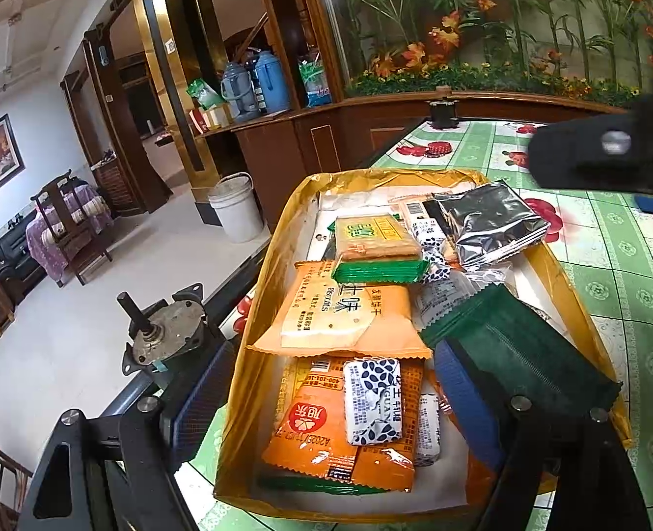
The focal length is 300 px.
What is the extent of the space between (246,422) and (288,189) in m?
1.61

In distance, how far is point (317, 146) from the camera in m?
1.46

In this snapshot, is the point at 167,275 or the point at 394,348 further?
the point at 167,275

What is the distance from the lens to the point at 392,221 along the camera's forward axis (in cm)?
20.8

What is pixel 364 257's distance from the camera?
0.528ft

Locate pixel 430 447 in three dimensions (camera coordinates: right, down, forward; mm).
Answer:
(45, 80, 110)

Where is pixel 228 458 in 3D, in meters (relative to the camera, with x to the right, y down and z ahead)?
(-0.043, 0.083, 0.106)

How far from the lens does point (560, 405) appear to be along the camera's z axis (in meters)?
0.09

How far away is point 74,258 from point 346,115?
2874 mm

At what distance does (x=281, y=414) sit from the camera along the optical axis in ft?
0.45

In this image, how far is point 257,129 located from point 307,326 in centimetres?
158.5

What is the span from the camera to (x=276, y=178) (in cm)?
164.1

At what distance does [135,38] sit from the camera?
2.69m

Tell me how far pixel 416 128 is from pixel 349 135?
943mm

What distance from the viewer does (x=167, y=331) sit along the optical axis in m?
0.16

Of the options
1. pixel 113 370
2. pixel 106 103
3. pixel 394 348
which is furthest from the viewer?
pixel 106 103

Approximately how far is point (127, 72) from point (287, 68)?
12.310 ft

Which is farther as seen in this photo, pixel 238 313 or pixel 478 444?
pixel 238 313

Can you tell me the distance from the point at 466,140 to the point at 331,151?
1.09 m

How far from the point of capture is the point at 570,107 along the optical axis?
0.79 meters

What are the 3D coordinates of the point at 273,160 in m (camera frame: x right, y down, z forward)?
(-0.290, -0.568, 1.566)

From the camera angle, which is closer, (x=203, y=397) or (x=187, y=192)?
(x=203, y=397)

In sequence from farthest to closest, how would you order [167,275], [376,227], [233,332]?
[167,275], [233,332], [376,227]
